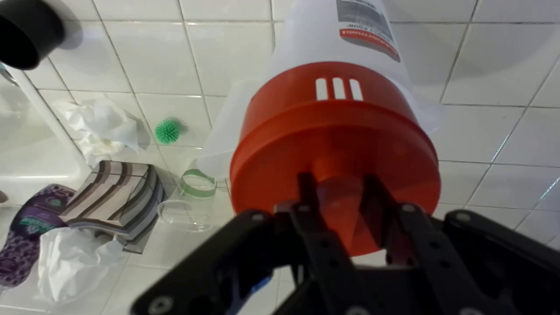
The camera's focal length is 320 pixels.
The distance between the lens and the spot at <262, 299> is 716 mm.
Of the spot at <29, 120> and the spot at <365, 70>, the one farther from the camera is the spot at <29, 120>.
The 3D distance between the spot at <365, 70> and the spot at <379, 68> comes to 24 mm.
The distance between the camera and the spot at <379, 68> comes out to 198 mm.
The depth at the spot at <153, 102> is 506 mm.
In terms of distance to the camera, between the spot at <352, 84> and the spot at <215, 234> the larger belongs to the spot at <352, 84>.
